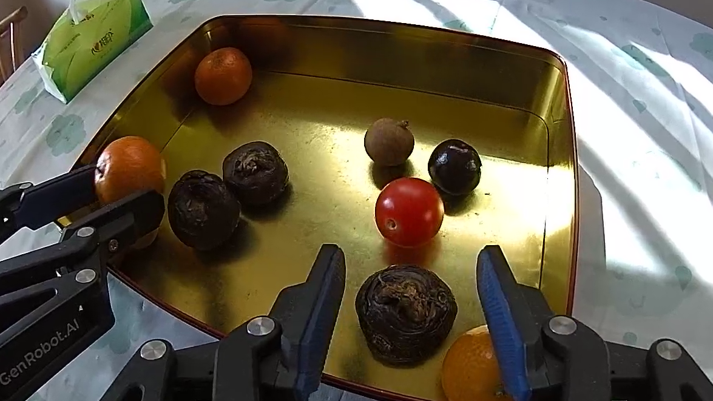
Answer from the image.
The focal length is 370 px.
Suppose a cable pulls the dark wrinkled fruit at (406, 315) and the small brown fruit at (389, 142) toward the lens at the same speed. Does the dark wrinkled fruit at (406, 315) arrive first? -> yes
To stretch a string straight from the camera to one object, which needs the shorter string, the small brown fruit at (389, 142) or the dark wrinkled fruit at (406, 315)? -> the dark wrinkled fruit
